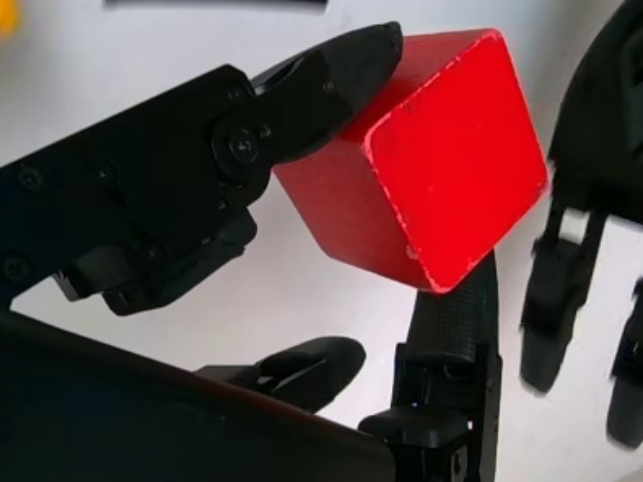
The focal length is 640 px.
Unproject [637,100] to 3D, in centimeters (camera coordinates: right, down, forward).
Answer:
(12.4, -5.5, 25.2)

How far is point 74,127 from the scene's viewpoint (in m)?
0.236

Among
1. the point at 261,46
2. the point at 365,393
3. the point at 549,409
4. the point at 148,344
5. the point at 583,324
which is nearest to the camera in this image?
the point at 261,46

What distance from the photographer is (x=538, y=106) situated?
360mm

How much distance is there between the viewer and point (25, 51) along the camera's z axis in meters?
0.216

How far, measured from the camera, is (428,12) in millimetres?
290

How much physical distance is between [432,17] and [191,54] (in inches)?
4.47

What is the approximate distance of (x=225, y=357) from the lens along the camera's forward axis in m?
0.335

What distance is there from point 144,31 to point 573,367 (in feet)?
1.589

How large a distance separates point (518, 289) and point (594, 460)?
428 millimetres

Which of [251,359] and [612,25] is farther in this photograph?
[251,359]

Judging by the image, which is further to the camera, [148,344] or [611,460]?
[611,460]

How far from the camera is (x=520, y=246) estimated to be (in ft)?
1.393

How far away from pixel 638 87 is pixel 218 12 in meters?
0.164

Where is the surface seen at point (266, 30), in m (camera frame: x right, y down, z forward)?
(-0.021, -0.081, 0.255)

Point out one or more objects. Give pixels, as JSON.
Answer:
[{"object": "red block", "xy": [438, 160]}]

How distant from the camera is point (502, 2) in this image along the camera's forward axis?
0.309 m

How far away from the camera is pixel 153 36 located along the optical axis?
0.235 metres
